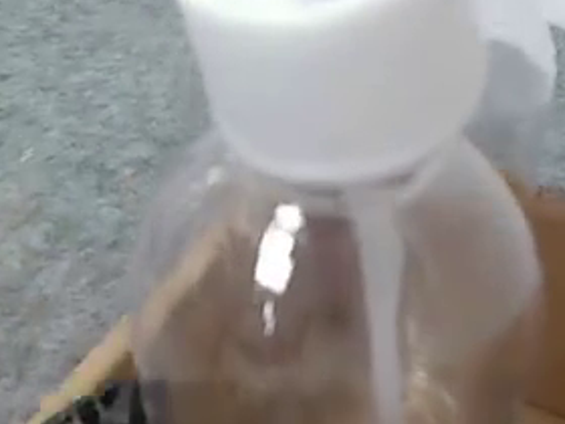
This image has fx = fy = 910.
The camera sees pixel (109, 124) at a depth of 27 centimeters.
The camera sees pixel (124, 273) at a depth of 22 centimeters.
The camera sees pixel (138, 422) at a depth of 12 centimeters.
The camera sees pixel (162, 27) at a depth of 32 centimeters.
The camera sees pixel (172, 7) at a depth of 33 centimeters.
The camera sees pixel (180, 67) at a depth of 30 centimeters.
